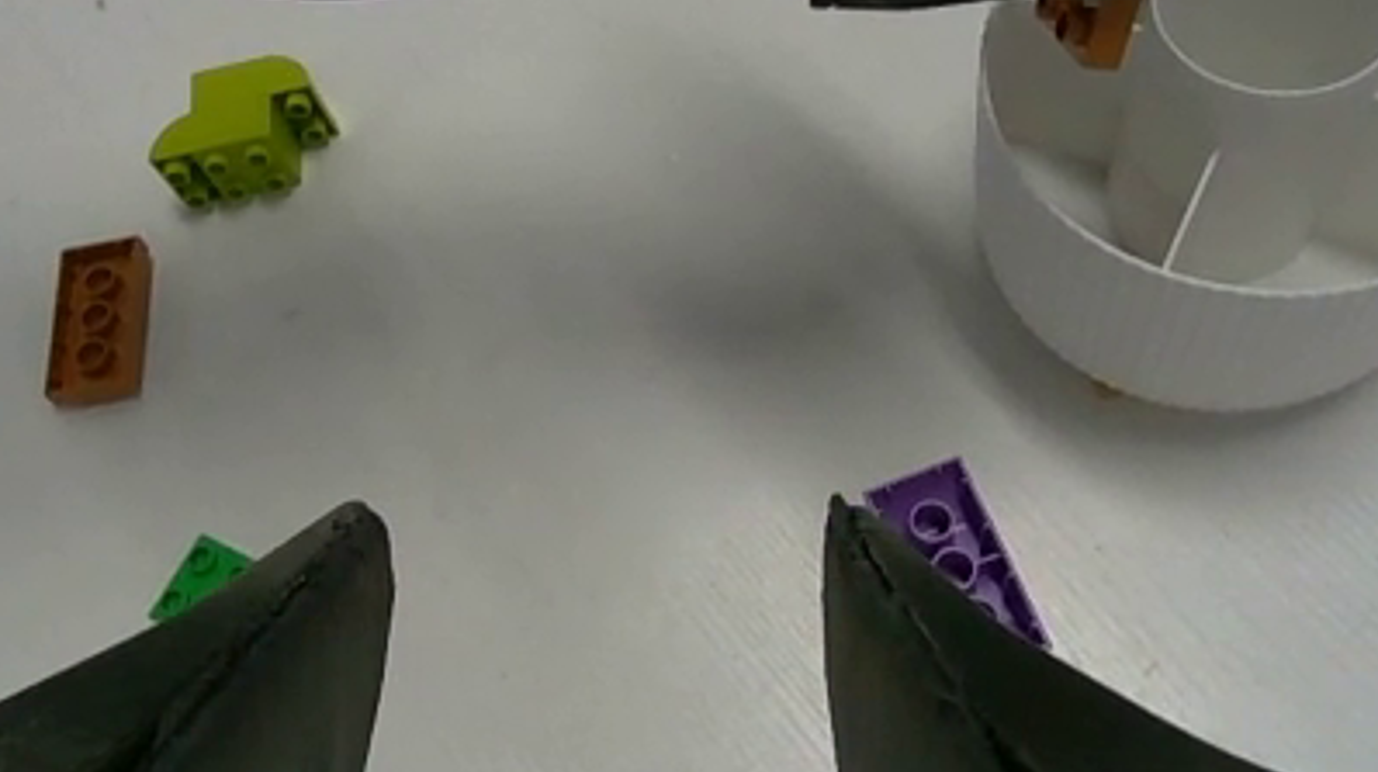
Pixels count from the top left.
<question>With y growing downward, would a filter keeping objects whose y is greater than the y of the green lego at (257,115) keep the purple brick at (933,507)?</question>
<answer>yes</answer>
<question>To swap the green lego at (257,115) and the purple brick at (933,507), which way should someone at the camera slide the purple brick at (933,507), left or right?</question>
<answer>left</answer>
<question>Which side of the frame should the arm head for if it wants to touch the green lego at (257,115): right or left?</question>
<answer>left</answer>
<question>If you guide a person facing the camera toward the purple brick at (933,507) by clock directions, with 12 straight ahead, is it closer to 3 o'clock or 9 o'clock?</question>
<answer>9 o'clock</answer>
